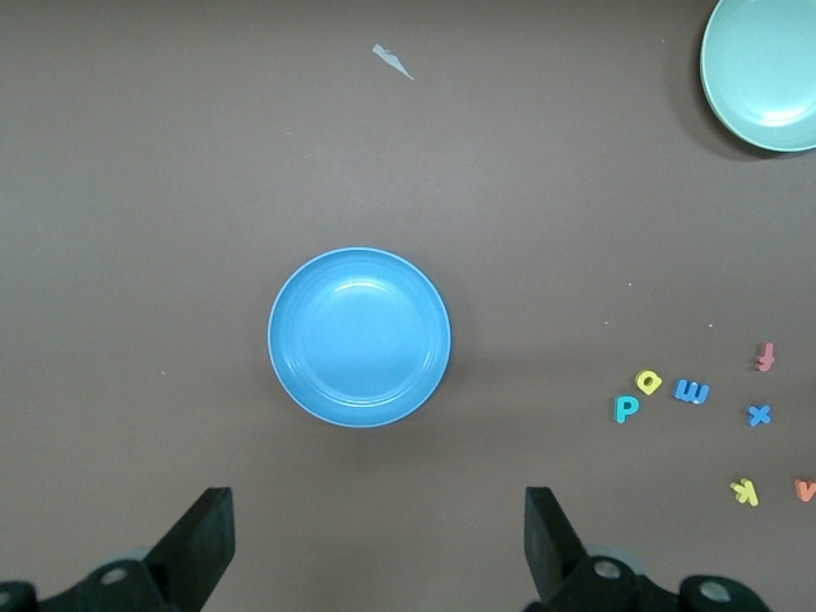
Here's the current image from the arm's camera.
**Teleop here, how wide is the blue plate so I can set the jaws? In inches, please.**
7.8

